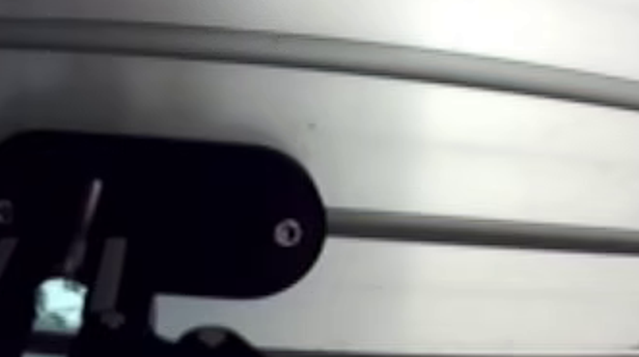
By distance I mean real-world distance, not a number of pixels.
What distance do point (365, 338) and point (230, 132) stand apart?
82mm

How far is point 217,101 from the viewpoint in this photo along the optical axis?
0.675 feet

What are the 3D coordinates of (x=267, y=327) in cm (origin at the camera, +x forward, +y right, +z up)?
(23.1, -1.6, -4.7)

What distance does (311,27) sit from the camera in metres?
0.20

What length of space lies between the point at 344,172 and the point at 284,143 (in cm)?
2.0

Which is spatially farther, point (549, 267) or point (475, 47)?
point (549, 267)

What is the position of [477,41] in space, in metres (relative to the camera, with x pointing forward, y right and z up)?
(0.210, 0.047, 0.039)

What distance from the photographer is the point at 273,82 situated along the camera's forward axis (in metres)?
0.21

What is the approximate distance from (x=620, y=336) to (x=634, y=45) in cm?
10.6

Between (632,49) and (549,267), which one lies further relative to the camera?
(549,267)

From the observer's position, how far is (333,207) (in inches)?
8.85

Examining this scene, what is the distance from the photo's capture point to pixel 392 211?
0.738 feet

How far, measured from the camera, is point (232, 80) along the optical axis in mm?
204

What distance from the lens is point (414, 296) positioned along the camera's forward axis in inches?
9.26

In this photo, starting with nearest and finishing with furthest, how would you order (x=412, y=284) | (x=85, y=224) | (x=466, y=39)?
(x=85, y=224)
(x=466, y=39)
(x=412, y=284)

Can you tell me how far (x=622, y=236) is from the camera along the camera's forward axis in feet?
0.81

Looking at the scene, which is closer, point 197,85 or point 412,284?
point 197,85

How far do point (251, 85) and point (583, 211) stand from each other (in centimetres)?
11.6

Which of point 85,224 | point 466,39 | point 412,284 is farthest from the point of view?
point 412,284

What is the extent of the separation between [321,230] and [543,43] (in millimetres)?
87

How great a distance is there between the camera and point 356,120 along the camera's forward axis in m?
0.21

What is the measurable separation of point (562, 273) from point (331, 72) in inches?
4.17

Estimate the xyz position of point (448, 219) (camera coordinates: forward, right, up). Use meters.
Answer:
(0.234, 0.041, -0.013)
